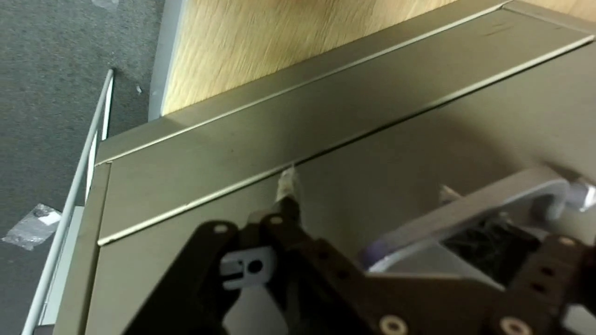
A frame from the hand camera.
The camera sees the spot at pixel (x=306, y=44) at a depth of 12.2 inches.
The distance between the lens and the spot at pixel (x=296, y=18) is 11.6 inches.
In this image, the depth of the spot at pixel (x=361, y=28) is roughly 12.4 inches.
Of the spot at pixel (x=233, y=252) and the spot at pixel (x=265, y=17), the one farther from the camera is the spot at pixel (x=265, y=17).
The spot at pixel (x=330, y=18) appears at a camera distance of 11.9 inches.
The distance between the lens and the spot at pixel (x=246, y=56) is 11.7 inches.
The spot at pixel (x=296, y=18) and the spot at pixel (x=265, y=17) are 1.1 inches apart.
